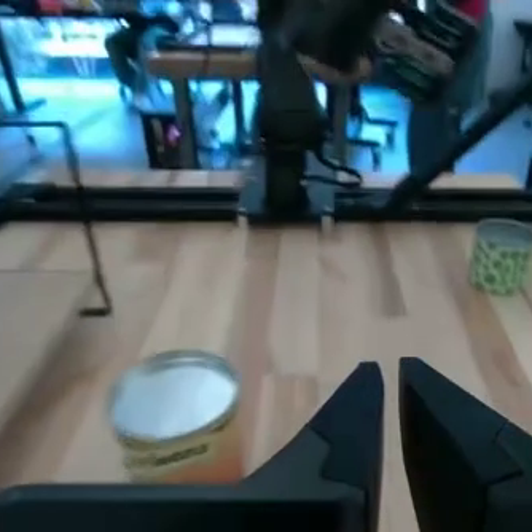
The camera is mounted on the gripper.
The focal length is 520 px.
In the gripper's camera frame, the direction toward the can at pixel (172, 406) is down.
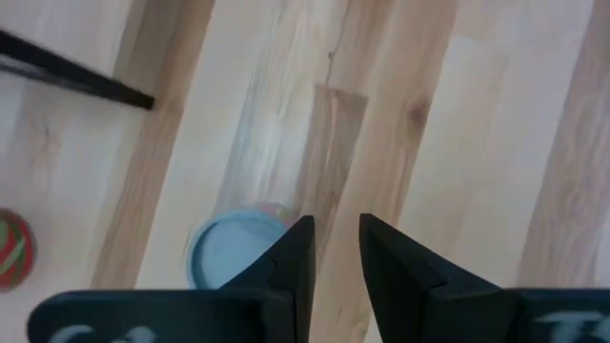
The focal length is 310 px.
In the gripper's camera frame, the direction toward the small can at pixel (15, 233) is down.
